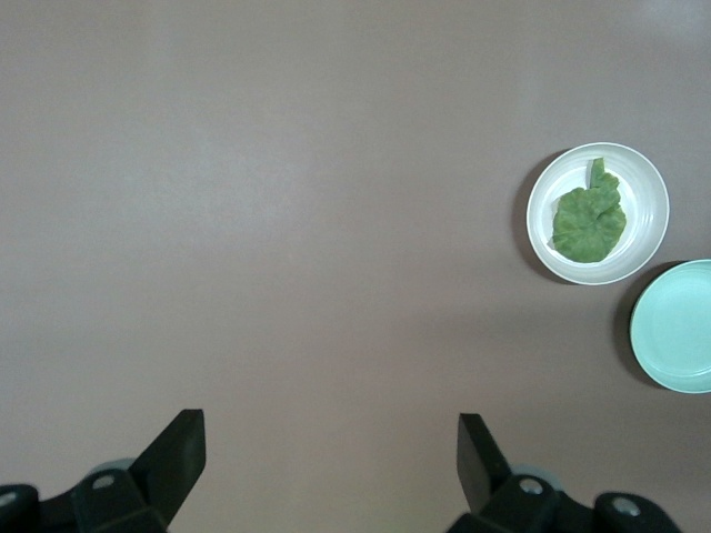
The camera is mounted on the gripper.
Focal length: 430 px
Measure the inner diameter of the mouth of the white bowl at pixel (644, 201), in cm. 18.0
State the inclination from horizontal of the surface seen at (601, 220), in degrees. 7
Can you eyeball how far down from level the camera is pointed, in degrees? 84
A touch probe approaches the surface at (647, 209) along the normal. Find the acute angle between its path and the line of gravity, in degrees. 20
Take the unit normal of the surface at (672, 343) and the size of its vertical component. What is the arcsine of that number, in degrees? 89
